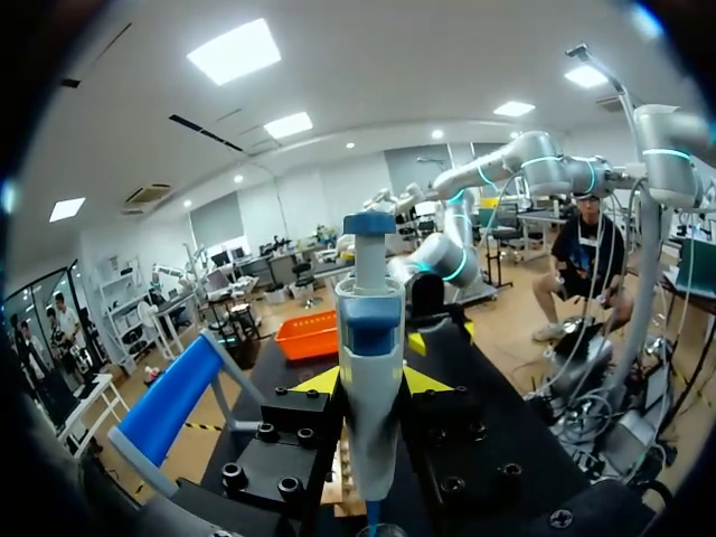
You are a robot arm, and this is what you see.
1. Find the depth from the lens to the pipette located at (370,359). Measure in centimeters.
8.4 centimeters
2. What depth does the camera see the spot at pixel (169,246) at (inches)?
159.4 inches
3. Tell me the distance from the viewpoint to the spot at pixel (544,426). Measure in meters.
0.283 meters
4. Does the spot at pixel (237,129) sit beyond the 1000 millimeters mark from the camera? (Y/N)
Y
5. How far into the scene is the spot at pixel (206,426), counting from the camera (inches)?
49.4 inches
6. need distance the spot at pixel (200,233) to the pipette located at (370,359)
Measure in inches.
262.1 inches
